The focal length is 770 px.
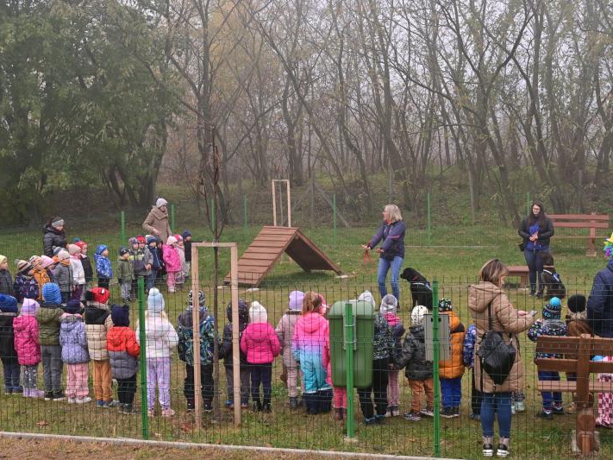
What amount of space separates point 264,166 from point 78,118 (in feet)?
29.8

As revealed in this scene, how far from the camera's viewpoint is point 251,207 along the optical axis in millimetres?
26255

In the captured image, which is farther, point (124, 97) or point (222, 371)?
point (124, 97)

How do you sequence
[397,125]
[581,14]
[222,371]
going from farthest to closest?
[397,125]
[581,14]
[222,371]

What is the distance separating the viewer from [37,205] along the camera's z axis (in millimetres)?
24102

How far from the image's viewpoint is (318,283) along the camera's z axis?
47.2ft

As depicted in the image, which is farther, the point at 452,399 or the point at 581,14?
the point at 581,14

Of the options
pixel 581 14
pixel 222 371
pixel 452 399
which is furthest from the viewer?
pixel 581 14

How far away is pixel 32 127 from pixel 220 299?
13.9 metres

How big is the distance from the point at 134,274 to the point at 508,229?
1299 centimetres

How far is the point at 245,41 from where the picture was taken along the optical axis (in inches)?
1030

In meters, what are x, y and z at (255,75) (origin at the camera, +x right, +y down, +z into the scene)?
(-1.93, -5.85, 29.11)

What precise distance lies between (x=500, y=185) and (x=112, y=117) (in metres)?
12.8

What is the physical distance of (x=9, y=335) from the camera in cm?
788

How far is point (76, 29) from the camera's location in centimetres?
2227

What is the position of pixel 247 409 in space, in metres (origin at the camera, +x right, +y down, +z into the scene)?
(-0.55, 1.68, 7.18)

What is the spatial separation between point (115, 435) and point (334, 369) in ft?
6.57

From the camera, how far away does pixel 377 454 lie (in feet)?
19.2

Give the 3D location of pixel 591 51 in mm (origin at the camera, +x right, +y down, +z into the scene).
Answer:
(7859, -4915, 21134)

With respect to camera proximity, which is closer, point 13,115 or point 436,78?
point 13,115

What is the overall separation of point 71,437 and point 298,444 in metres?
1.95

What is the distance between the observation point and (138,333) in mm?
7231

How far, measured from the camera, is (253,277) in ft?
44.8
